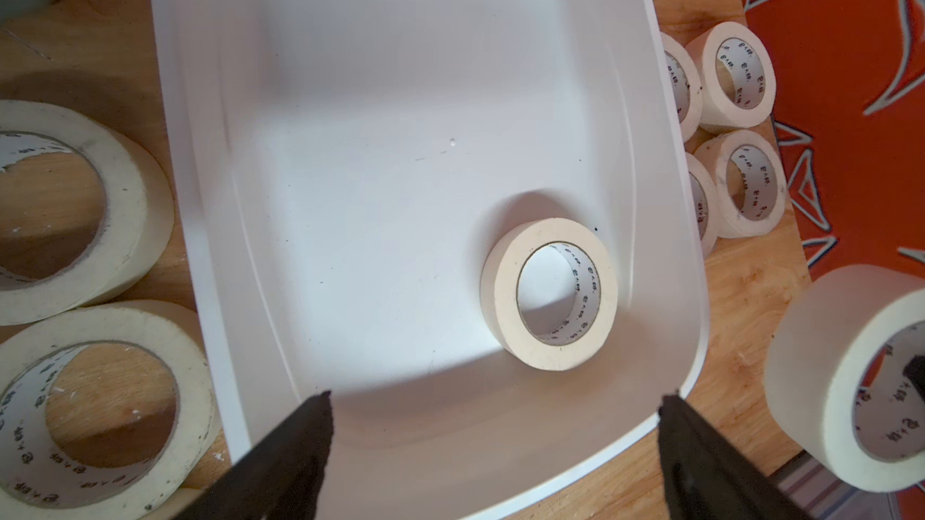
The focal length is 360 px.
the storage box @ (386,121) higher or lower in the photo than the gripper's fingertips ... higher
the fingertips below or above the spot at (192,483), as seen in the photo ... above
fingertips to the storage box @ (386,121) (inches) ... 9.9
